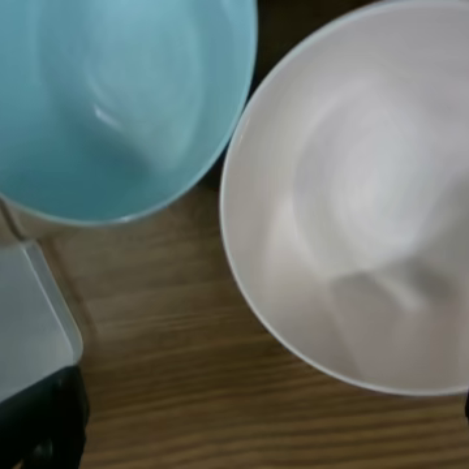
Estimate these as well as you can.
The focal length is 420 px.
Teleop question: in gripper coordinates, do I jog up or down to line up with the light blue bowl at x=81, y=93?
up

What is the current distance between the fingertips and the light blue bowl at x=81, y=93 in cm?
15.4

